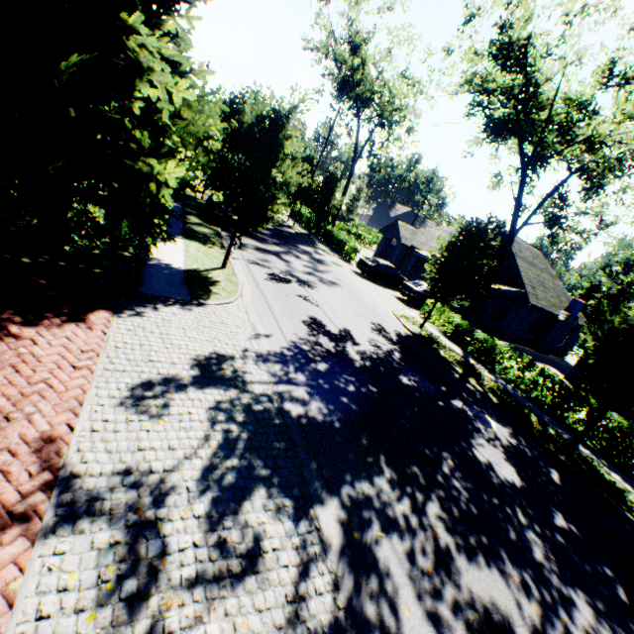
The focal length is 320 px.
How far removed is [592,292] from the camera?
2283 inches

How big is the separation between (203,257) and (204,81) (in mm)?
6431

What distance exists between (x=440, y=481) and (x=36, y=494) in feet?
21.7

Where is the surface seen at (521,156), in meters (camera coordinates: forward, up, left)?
(16.22, 8.24, -10.47)

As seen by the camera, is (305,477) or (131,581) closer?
(131,581)

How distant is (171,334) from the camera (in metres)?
7.24

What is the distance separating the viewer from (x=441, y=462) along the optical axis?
721cm

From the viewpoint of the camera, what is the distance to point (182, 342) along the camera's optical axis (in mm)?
7125

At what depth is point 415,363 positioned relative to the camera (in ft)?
40.5

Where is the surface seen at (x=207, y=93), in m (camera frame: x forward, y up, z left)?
(7.27, 5.13, 2.51)

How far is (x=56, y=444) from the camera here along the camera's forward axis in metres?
4.09

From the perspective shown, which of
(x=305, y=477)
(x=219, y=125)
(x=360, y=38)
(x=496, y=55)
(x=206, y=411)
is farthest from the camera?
(x=360, y=38)

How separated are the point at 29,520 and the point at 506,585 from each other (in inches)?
258

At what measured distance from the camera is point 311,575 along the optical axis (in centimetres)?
392

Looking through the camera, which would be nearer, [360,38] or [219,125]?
[219,125]

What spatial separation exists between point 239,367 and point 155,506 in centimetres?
353

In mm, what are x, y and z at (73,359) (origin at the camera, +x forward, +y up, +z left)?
(5418, -720, 4157)

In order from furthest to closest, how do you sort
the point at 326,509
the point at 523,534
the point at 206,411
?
the point at 523,534 → the point at 206,411 → the point at 326,509

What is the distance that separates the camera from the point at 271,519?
14.2ft

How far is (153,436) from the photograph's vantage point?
15.5ft

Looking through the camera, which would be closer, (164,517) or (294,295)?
(164,517)

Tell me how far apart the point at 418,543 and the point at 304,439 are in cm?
244

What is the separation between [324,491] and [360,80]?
38.0 meters
